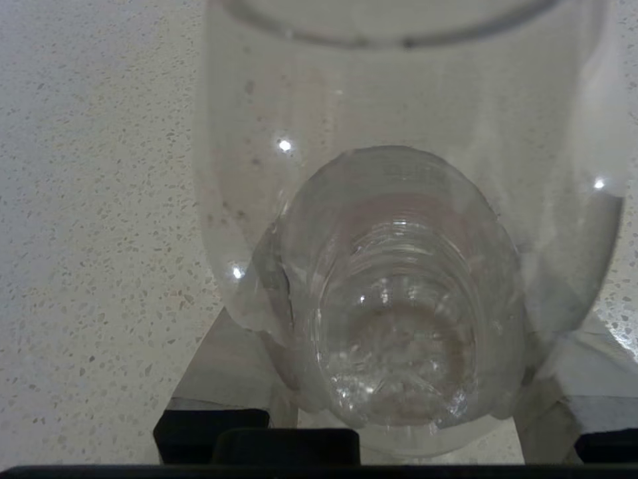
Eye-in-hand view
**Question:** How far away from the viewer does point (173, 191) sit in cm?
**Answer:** 27.4 centimetres

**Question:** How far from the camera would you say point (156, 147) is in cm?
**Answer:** 29.5 centimetres

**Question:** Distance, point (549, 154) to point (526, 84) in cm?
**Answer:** 5.5 centimetres

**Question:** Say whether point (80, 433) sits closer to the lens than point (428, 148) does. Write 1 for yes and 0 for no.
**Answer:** 1

